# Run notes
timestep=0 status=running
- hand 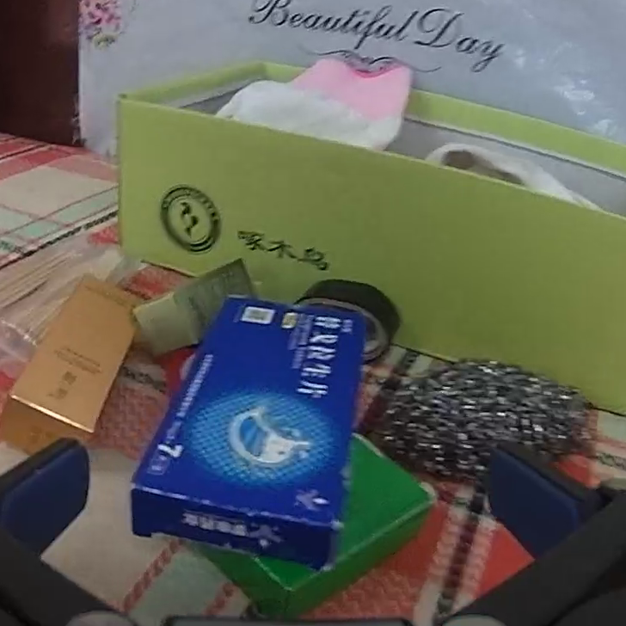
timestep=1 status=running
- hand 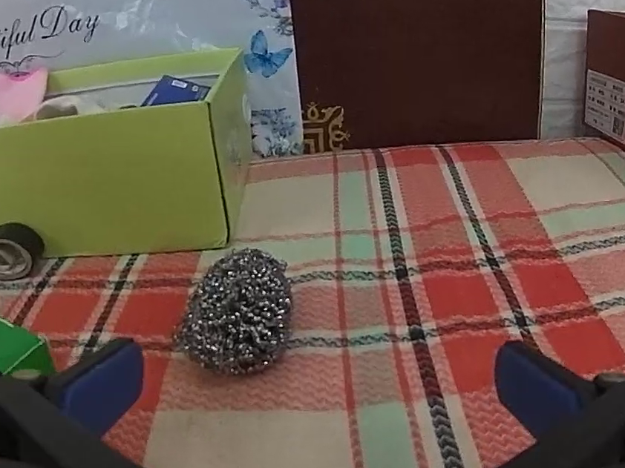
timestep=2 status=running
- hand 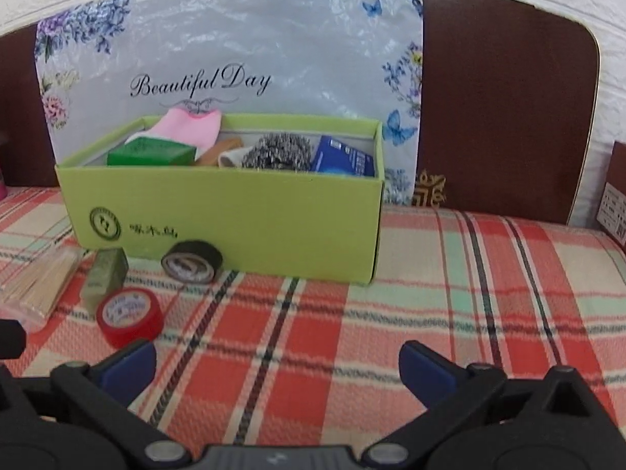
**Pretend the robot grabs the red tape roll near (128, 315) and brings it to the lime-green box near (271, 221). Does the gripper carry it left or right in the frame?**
right

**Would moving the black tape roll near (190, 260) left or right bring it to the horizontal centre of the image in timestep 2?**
right

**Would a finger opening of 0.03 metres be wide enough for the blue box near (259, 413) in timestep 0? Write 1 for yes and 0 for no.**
0

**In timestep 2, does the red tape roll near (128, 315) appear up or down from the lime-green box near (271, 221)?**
down

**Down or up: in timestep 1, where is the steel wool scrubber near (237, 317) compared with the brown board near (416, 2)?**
down

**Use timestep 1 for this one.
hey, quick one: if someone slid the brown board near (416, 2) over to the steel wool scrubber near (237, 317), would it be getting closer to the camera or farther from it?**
closer

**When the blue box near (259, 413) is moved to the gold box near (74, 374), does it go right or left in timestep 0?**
left

